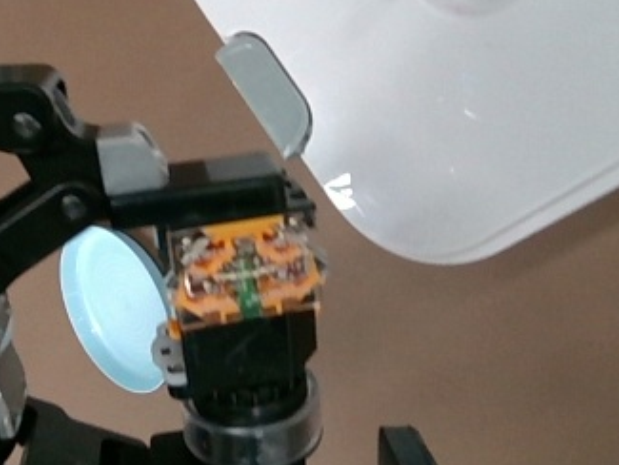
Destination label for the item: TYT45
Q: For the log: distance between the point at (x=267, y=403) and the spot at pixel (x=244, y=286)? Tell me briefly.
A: ~3.0 centimetres
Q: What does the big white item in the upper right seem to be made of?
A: Shiny plastic, it seems.
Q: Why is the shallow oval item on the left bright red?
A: It isn't red; the oval item on the left is light blue.
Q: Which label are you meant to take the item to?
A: The item should go to the label TYT45.
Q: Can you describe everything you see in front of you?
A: A black mechanical arm with an orange and green electronic part reaches in from the left, over a plain brown surface. A glossy white item with a rounded corner and a grey tab on its edge fills the upper right. A light blue oval dish-like item is partly hidden behind the arm.
